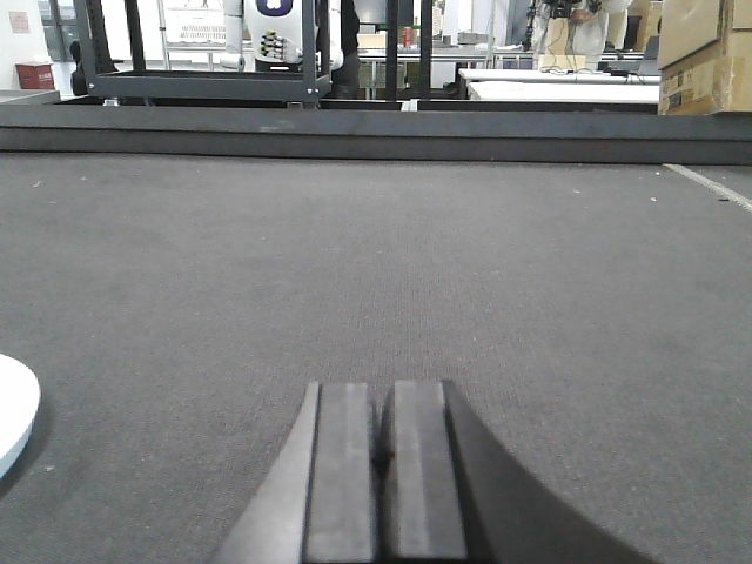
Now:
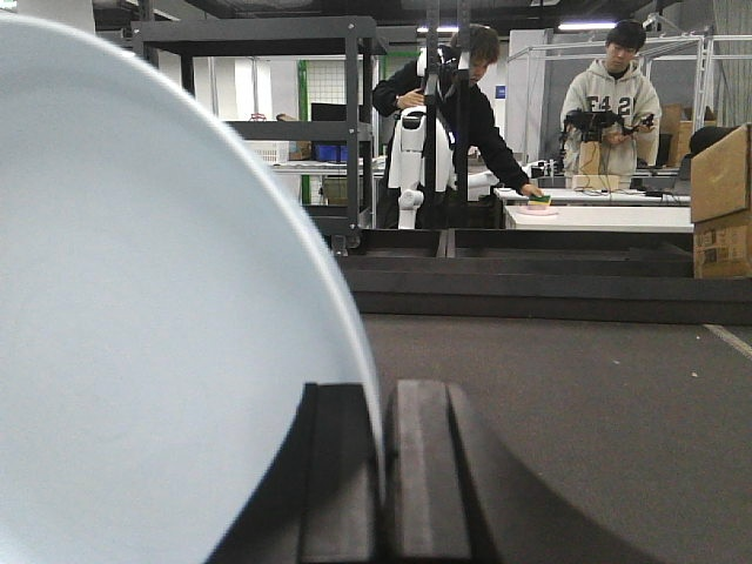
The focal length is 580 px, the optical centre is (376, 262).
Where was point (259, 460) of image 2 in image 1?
out of view
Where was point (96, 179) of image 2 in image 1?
out of view
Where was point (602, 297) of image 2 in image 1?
[565, 137]
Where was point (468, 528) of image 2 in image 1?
on the gripper
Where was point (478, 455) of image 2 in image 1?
on the gripper
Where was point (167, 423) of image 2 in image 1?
out of view
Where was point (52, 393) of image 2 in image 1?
out of view
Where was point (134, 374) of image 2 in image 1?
out of view
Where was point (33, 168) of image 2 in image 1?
out of view
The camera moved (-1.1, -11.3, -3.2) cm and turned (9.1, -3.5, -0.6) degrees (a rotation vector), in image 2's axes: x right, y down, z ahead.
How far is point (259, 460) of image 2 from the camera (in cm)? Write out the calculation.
Same point in image 1: out of view, so can't triangulate
Depth ≈ 13.5 cm
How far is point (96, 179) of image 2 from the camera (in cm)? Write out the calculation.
Same point in image 1: out of view, so can't triangulate
Depth ≈ 14.2 cm
